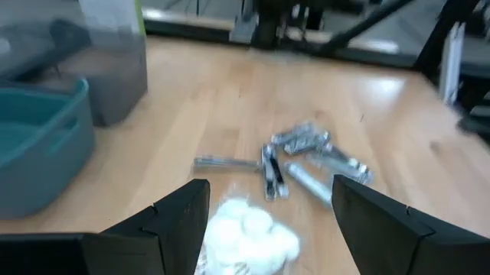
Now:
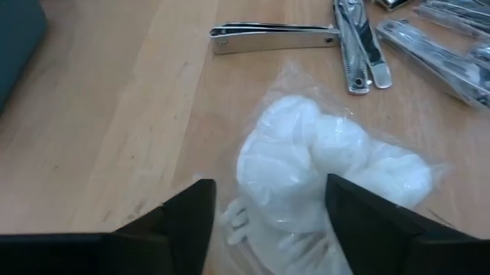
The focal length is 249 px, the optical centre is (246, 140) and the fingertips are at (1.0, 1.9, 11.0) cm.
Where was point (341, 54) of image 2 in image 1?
[263, 178]
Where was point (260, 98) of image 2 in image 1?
[217, 199]
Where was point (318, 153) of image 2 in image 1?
[245, 225]
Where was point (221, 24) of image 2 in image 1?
[200, 154]
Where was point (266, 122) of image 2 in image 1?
[221, 210]
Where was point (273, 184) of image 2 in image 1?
[222, 238]
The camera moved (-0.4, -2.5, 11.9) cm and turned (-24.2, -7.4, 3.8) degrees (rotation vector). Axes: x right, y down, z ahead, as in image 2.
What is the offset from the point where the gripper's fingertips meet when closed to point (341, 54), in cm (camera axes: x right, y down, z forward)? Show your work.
Same point in image 1: (263, 178)
Lens distortion: small
With the camera's turn undone = (263, 178) rotated by (24.2, 7.4, -3.8) degrees = (296, 68)
Disparity in x = 296 - 341 = -45 px
Pixels from centre = 296 - 246 = 50 px
Depth = (focal length × move right - pixels from centre × move ahead) / disparity = (249 × (-0.4) - 50 × 11.9) / (-45) = (-99.6 - 595) / (-45) = -694.6 / (-45) = 15.4 cm
Right of the camera = (x - centre x) × depth / focal length = (341 - 246) × 15.4 / 249 = 5.9 cm
Down from the camera = (y - centre y) × depth / focal length = (54 - 140) × 15.4 / 249 = -5.3 cm
Offset = (right, down, depth) - fingertips = (5.9, -5.3, 15.4) - (1.0, 1.9, 11.0) = (4.9, -7.2, 4.4) cm
Between the fingers? no
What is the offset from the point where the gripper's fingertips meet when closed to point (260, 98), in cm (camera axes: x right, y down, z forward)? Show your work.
Same point in image 1: (217, 199)
Lens distortion: small
With the camera's turn undone = (217, 199) rotated by (24.2, 7.4, -3.8) degrees = (250, 93)
Disparity in x = 250 - 260 = -10 px
Pixels from centre = 250 - 246 = 4 px
Depth = (focal length × move right - pixels from centre × move ahead) / disparity = (249 × (-0.4) - 4 × 11.9) / (-10) = (-99.6 - 47.6) / (-10) = -147.2 / (-10) = 14.7 cm
Right of the camera = (x - centre x) × depth / focal length = (260 - 246) × 14.7 / 249 = 0.8 cm
Down from the camera = (y - centre y) × depth / focal length = (98 - 140) × 14.7 / 249 = -2.5 cm
Offset = (right, down, depth) - fingertips = (0.8, -2.5, 14.7) - (1.0, 1.9, 11.0) = (-0.2, -4.4, 3.7) cm
Between the fingers? no
